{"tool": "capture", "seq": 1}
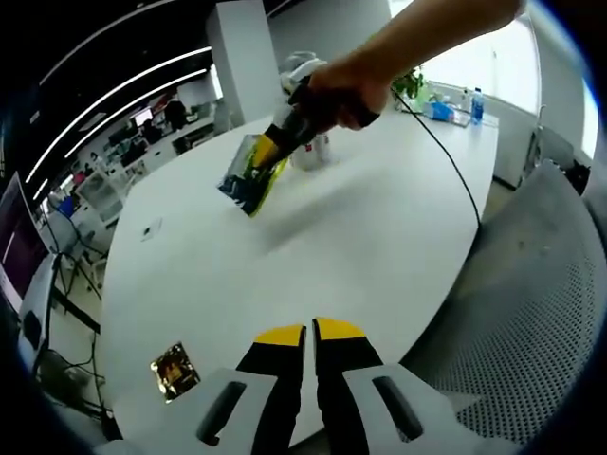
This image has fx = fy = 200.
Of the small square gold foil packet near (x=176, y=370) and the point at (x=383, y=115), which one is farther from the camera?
point at (x=383, y=115)

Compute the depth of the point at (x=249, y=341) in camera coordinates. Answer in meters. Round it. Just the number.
0.18

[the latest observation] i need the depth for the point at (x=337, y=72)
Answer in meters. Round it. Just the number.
0.18

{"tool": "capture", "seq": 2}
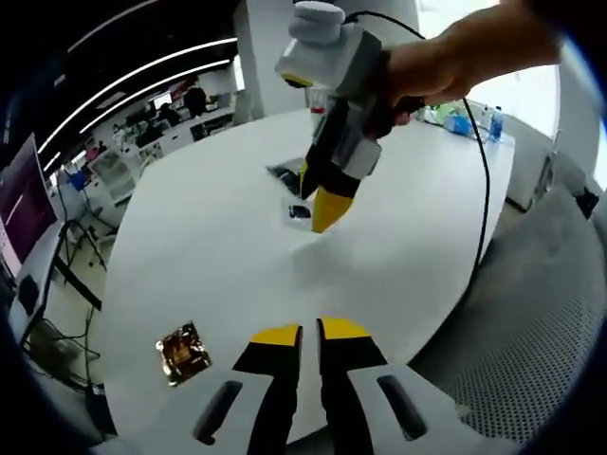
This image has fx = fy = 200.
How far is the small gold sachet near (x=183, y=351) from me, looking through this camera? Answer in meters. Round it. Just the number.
0.16

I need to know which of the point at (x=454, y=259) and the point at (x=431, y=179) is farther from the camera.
point at (x=431, y=179)

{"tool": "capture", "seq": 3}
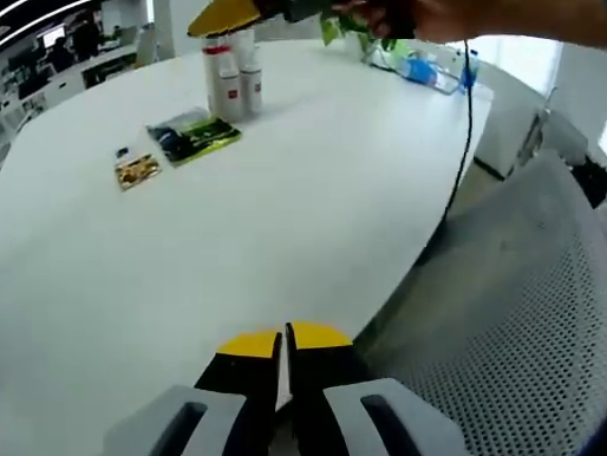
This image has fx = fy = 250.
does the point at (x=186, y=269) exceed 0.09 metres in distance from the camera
Yes.

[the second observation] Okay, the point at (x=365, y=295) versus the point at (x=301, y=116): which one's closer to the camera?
point at (x=365, y=295)

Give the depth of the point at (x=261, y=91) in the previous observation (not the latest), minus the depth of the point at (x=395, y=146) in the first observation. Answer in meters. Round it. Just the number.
1.73

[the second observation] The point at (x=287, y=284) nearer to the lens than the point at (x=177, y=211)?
Yes.

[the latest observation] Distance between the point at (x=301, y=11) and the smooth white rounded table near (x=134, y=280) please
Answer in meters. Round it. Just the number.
0.25

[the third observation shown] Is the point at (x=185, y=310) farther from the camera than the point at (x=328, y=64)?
No.

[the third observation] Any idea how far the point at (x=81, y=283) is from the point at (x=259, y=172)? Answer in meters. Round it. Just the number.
0.24

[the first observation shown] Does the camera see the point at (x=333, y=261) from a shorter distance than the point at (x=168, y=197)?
Yes.

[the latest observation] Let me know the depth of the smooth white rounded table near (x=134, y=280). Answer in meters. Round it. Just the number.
0.18

